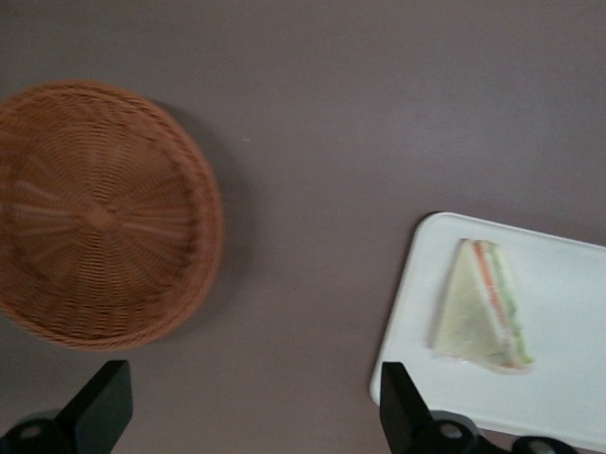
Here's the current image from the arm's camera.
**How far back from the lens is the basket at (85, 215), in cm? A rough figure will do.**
The depth is 48 cm.

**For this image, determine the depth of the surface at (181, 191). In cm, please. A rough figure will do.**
Its depth is about 47 cm.

